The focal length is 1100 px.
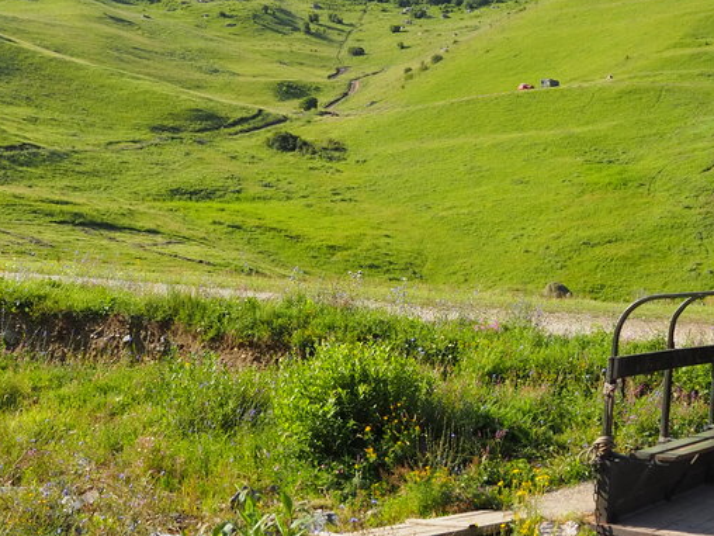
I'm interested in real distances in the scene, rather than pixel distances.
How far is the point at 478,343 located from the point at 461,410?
3.41m

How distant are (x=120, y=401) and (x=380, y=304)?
730 centimetres

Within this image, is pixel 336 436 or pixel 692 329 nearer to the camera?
pixel 336 436

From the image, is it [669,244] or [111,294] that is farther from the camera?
[669,244]

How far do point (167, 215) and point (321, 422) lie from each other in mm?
49794

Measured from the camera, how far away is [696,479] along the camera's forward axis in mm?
8577

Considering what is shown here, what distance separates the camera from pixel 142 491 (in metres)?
12.8

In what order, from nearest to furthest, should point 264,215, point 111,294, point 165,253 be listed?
point 111,294
point 165,253
point 264,215

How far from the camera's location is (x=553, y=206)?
6064cm

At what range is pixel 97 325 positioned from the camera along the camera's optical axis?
1943cm

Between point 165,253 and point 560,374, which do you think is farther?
point 165,253

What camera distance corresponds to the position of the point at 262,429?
14920mm

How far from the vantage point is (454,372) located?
16790 millimetres

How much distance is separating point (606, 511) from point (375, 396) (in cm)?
686

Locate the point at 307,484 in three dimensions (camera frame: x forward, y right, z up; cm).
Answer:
(1338, -56, -258)

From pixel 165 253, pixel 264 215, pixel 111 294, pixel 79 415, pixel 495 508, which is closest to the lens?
pixel 495 508

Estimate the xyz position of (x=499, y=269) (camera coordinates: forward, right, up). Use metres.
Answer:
(52.06, 6.84, -0.07)

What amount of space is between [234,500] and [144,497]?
0.99 metres

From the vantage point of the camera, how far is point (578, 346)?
17.6 meters

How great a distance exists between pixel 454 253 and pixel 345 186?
20.6 m

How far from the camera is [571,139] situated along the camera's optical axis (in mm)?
74916

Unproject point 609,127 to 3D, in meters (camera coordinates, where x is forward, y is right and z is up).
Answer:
(76.06, 17.83, 9.94)

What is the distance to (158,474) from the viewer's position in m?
13.4
